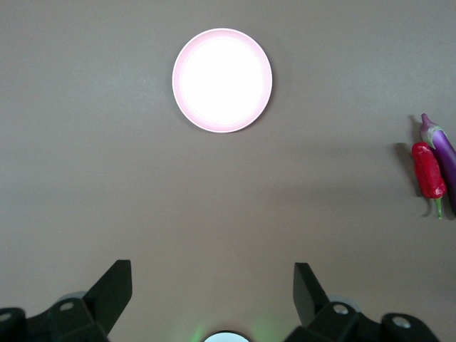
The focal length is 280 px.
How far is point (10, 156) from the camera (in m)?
0.631
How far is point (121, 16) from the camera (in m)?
0.554
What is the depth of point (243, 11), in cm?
53.8
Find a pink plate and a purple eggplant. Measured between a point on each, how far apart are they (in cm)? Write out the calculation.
Pink plate: at (222, 74), depth: about 55.8 cm
Purple eggplant: at (432, 135), depth: about 54.1 cm
Difference across the image: about 43.4 cm
Depth difference = 55.8 - 54.1 = 1.7 cm
Total distance = sqrt(difference across the image^2 + depth difference^2) = sqrt(43.4^2 + 1.7^2) = 43.4 cm
